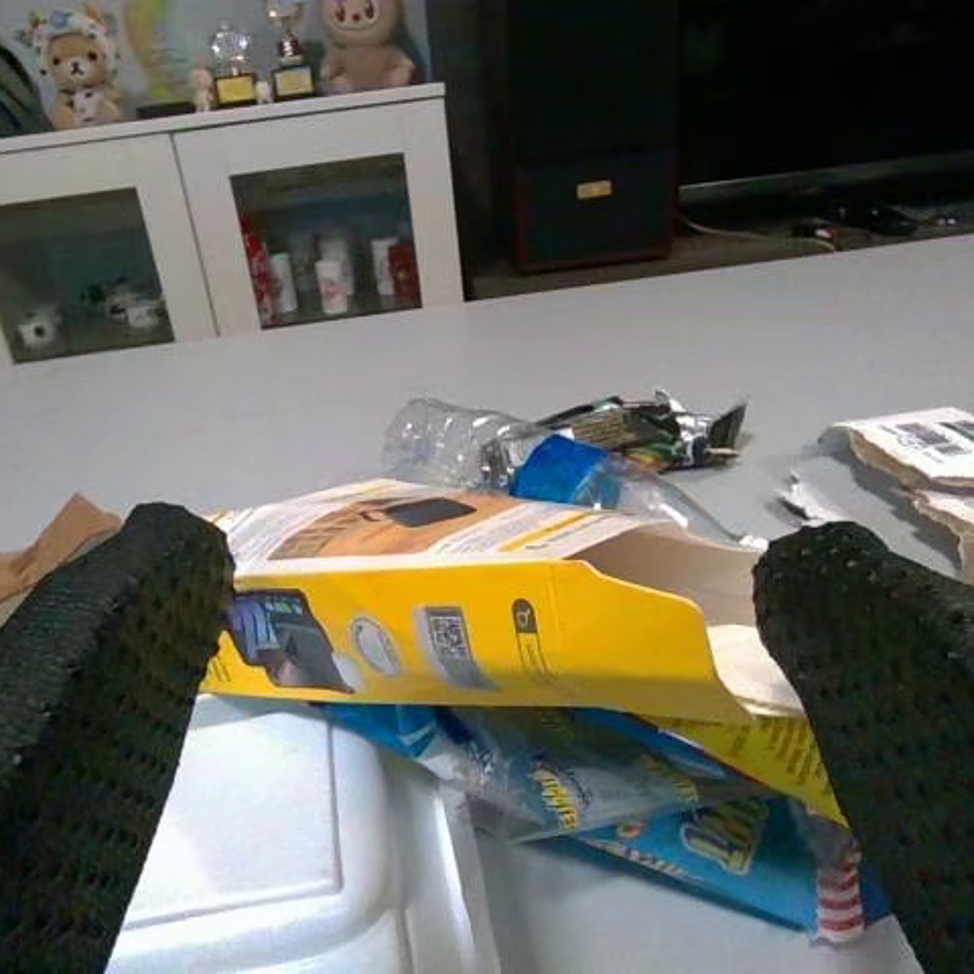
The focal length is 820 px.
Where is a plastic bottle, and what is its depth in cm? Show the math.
Position in the image: (441, 445)
Edge pixels: (389, 434), (678, 489)
Size in the image = √((678 - 389)² + (489 - 434)²) = 294 px
Real size ≈ 10.9 cm
Distance = focal length × real size / size in the image = 820 × 10.9 / 294 = 30.4 cm
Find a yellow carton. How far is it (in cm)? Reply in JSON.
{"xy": [384, 589], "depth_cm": 15.4}
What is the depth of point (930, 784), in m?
0.071
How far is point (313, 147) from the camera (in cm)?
107.0
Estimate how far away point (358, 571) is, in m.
0.160
